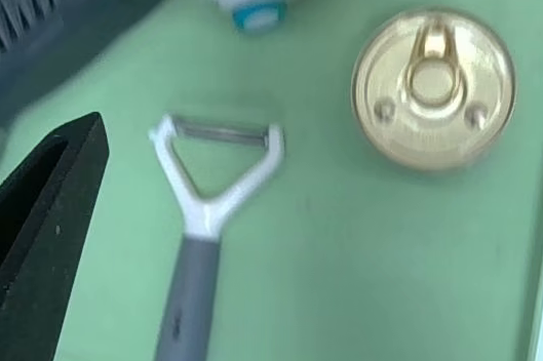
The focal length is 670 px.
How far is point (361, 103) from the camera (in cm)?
27.6
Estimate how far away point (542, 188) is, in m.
0.29
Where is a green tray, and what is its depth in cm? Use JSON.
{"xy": [387, 258], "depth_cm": 30.6}
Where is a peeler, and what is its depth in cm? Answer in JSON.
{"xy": [186, 317], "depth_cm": 30.8}
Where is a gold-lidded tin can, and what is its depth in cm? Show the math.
Position in the image: (432, 71)
Opposite edges: (352, 89), (515, 89)
Size in pixels = 515 - 352 = 163 px
Real size ≈ 6.5 cm
Distance from the camera = focal length * real size / size in pixels = 670 * 6.5 / 163 = 26.7 cm
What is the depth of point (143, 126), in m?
0.34
